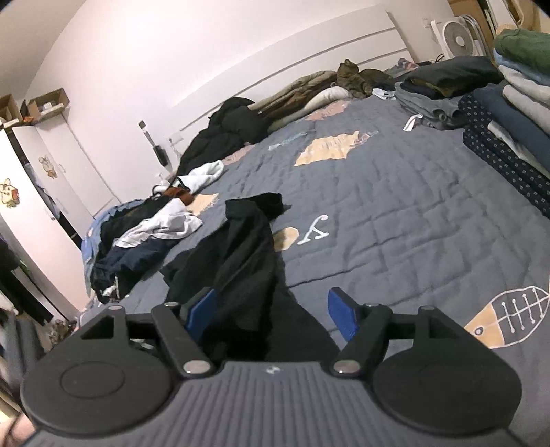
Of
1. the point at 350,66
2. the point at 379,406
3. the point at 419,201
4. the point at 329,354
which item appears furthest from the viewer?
the point at 350,66

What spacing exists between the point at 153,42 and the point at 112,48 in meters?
0.432

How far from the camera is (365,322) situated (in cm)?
7.8

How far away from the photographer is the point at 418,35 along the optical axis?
3.601 feet

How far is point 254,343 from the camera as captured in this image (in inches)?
9.90

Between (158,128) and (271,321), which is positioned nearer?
(271,321)

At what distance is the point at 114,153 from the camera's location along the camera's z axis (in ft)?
6.456

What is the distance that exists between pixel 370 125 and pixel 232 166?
2.058 ft

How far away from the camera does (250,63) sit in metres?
1.392

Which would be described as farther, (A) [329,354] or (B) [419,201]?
(B) [419,201]

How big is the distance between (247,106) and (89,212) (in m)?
1.724

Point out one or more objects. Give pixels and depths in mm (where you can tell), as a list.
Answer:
- white wardrobe (31, 193)
- dark jacket (227, 134): 1349 mm
- fan (457, 38)
- black garment (241, 261): 409 mm
- grey-blue bedspread (395, 213): 344 mm

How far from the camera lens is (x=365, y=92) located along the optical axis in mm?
1068

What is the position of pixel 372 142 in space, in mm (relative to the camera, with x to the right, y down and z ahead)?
(252, -223, 580)

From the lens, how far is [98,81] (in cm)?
154.7

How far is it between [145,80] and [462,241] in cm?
213.4

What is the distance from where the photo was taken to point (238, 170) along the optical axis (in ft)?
3.285

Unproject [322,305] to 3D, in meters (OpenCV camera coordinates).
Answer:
(0.059, 0.087, 0.291)
